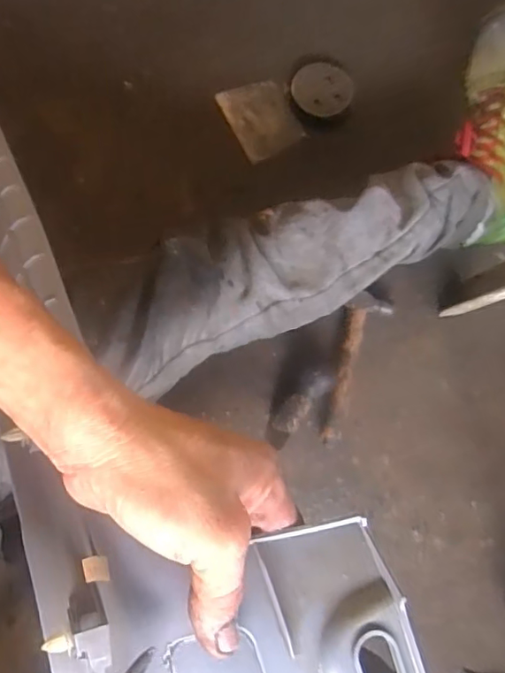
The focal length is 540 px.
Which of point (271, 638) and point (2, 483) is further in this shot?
point (2, 483)

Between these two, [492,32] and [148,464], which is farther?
[492,32]

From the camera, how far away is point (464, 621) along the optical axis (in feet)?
2.198

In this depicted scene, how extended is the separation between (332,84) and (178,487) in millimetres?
697

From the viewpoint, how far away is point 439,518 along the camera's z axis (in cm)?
69.7

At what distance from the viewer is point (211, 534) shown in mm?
204

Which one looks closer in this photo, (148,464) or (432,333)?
(148,464)

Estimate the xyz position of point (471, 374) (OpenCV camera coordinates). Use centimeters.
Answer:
(26.3, 4.6, 73.0)

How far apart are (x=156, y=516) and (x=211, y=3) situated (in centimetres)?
95.4

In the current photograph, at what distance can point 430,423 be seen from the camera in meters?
0.711

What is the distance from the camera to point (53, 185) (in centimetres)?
69.3

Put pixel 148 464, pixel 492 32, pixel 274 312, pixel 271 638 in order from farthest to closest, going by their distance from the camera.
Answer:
1. pixel 492 32
2. pixel 274 312
3. pixel 271 638
4. pixel 148 464

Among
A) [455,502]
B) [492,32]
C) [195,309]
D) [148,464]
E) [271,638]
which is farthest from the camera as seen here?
[455,502]

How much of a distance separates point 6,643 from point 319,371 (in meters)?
0.430

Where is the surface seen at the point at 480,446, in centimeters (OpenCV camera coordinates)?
(26.7, 13.1, 71.5)

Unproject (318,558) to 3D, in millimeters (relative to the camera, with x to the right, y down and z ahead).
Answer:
(27, 98, 251)

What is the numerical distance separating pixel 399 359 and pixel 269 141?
1.124 feet

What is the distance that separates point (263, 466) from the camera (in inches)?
9.41

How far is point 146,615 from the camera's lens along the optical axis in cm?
24.3

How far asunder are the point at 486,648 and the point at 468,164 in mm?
537

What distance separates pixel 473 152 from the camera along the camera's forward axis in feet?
2.137

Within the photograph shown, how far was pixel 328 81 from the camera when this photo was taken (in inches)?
30.02

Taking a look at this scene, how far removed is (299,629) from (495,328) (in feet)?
1.917
